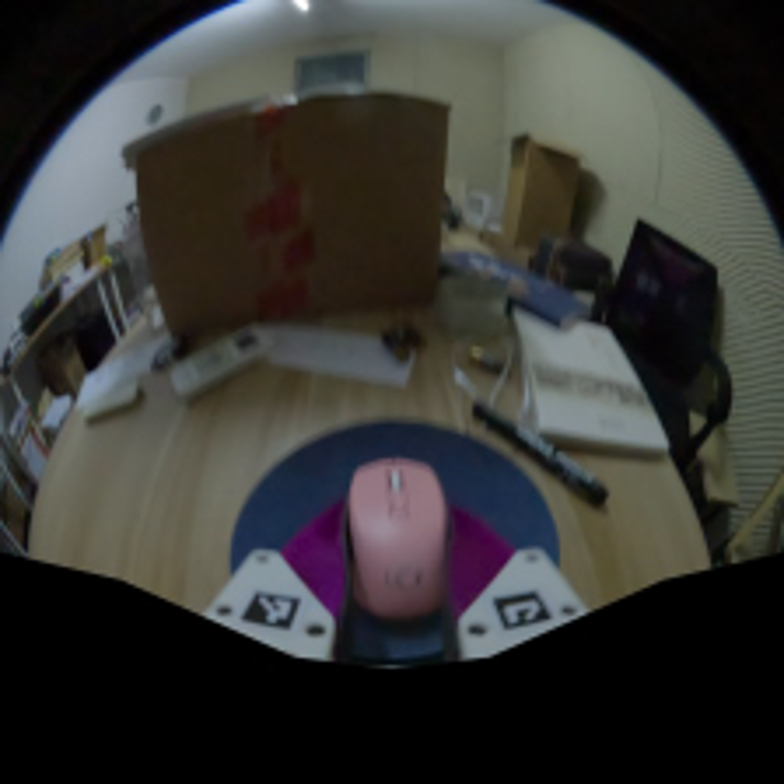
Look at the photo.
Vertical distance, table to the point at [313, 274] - 7 cm.
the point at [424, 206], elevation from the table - 15 cm.
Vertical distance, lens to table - 20 cm.
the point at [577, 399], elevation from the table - 2 cm.
